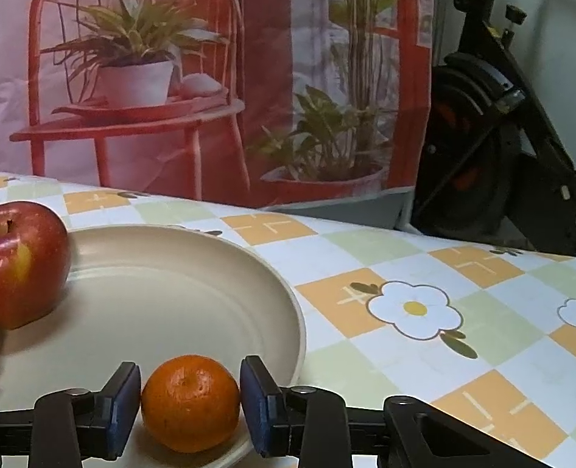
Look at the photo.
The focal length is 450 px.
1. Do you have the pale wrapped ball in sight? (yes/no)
No
2. How far into the scene is the surface at [302, 249], counting from the camera? A rough figure will do. Tell me briefly.
Estimated at 12 in.
3. What is the distance between the camera and the surface at [491, 21]? A rough figure will do. Tell me briefly.
That's 39 in.
